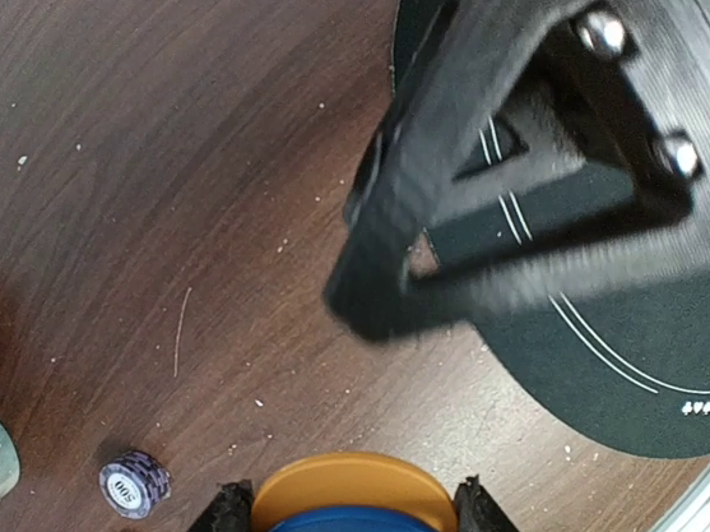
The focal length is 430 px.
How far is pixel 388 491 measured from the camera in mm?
81

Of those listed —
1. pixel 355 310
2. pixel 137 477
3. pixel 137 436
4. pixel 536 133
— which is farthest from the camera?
pixel 137 436

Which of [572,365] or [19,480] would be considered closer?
[572,365]

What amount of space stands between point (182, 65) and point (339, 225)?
0.139 m

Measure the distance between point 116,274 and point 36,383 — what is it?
114mm

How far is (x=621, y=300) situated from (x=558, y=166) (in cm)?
15.0

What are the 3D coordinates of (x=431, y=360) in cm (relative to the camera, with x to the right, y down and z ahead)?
(4.2, 5.2, 23.0)

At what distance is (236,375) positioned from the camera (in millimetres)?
234

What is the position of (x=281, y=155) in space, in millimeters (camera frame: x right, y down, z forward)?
(-40, -61, 228)

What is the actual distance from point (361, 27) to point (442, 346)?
0.617 ft

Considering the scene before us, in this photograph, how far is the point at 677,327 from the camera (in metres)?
0.221

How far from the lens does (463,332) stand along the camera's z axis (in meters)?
0.229

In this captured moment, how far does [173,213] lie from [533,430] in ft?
0.814

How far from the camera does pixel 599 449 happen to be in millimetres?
228

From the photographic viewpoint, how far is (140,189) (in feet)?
0.761

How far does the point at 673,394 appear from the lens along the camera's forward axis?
223mm

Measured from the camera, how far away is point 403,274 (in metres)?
0.066

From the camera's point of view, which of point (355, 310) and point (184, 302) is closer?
point (355, 310)

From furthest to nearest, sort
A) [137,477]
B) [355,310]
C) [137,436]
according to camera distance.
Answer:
[137,436] > [137,477] > [355,310]

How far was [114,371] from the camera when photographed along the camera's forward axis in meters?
0.237

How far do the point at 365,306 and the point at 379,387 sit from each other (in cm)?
17.4

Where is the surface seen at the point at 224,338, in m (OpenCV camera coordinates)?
(-0.074, 0.041, 0.234)
